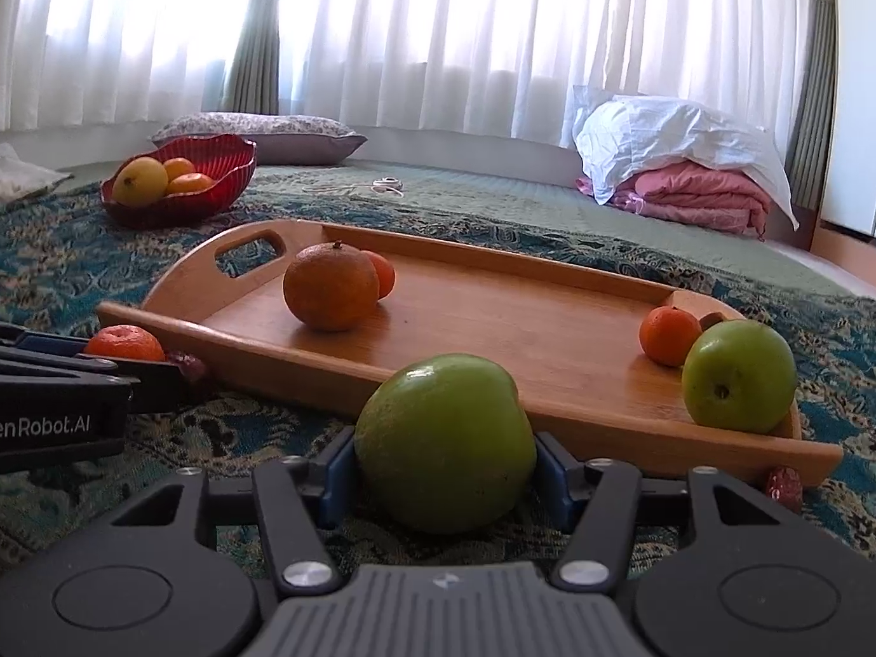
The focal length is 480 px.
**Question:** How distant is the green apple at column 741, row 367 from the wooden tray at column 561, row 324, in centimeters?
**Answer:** 14.6 cm

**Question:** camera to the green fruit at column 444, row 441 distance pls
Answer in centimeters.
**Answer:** 11.2 cm

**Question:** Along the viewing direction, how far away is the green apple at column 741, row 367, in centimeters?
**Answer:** 17.8 cm

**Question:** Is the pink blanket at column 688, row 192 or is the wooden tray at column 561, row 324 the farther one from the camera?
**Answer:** The pink blanket

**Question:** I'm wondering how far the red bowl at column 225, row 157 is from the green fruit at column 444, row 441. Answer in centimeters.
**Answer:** 64.1 cm

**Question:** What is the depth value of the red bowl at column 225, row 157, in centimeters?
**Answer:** 59.9 cm

